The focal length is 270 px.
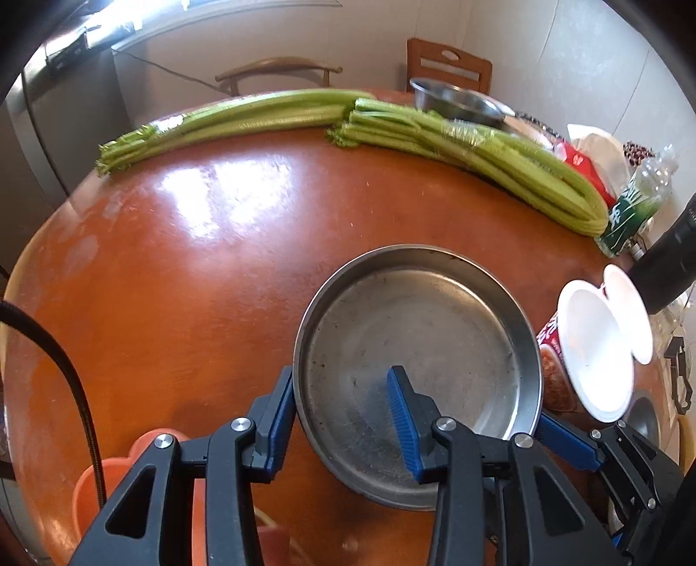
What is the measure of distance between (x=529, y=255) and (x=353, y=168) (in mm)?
207

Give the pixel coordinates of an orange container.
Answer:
(116, 474)

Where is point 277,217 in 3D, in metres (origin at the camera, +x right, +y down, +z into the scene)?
(-0.058, -0.074, 0.212)

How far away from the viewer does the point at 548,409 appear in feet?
0.48

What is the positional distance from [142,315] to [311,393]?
0.479 ft

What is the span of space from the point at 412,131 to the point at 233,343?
29.3 cm

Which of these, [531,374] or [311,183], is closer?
[531,374]

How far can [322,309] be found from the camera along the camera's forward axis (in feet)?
0.44

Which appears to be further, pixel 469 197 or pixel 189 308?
pixel 469 197

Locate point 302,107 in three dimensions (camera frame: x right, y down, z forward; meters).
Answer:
(-0.055, -0.255, 0.275)

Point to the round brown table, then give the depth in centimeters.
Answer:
(195, 283), 17.6 centimeters

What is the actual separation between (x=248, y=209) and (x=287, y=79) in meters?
1.03

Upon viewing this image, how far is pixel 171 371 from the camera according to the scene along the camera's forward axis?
14.4 centimetres

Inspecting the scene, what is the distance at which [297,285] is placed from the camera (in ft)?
0.60

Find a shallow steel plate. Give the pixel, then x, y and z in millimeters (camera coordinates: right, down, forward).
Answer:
[435,330], at (51, 15, 144)

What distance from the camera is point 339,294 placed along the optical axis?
141 millimetres

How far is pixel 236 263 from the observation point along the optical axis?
0.19 metres

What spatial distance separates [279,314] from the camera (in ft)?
0.56

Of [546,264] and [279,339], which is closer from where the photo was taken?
[279,339]

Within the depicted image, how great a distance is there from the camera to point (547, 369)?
0.14 meters
